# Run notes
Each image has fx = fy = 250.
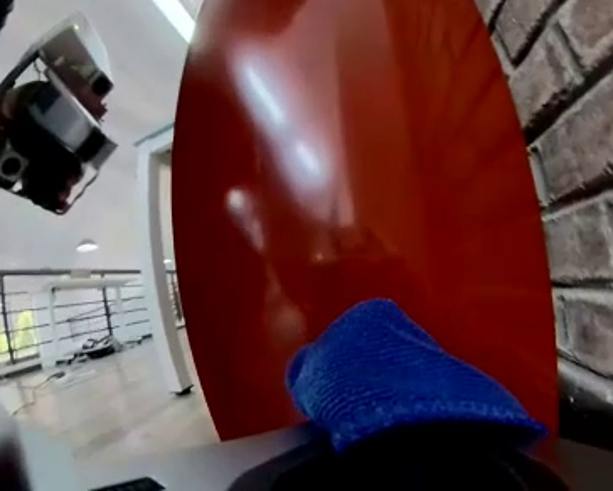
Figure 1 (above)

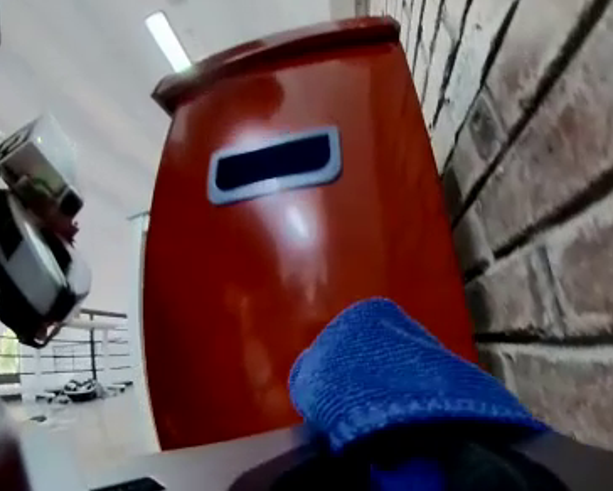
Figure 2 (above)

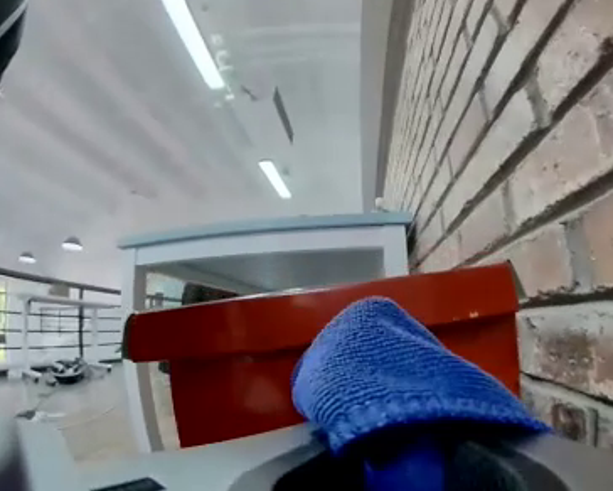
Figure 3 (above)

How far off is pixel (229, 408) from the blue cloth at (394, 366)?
Approximately 9.1 centimeters.

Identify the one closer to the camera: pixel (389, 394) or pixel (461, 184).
Pixel (389, 394) is the nearer one.

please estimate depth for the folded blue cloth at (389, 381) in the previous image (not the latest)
5.9 centimeters from the camera.

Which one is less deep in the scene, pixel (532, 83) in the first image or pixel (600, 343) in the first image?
Looks like pixel (600, 343) in the first image.

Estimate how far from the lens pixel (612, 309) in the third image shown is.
Its depth is about 6.0 centimeters.

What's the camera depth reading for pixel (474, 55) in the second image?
I'd estimate 13.7 centimeters.

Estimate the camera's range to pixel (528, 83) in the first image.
Depth: 12.4 centimeters.

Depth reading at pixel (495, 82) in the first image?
The camera is 9.9 centimeters from pixel (495, 82) in the first image.

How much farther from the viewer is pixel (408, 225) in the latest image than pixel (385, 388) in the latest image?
By about 51.2 centimeters.

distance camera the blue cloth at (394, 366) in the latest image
It's 6.4 centimeters away.

